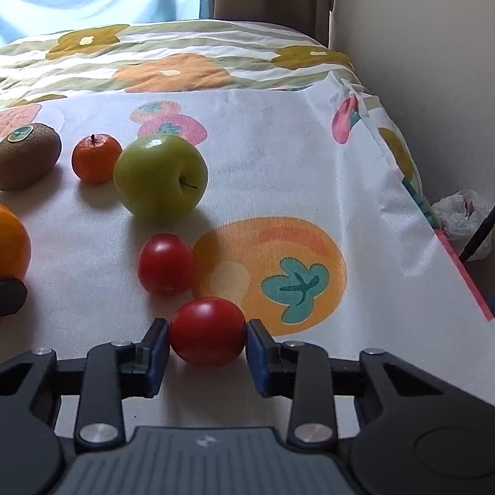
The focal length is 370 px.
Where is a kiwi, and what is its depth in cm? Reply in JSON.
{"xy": [29, 151], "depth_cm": 23.5}
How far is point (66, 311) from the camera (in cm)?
18.0
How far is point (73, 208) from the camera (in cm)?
23.4
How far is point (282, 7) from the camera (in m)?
1.205
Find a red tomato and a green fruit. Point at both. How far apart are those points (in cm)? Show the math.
Red tomato: pixel (209, 327), depth ≈ 12.9 cm
Green fruit: pixel (160, 175), depth ≈ 19.2 cm
Gap in the image plane ≈ 7.1 cm
Depth gap = 19.2 − 12.9 = 6.3 cm
Distance = √(gap in the image plane² + depth gap²) = √(7.1² + 6.3²) = 9.5 cm
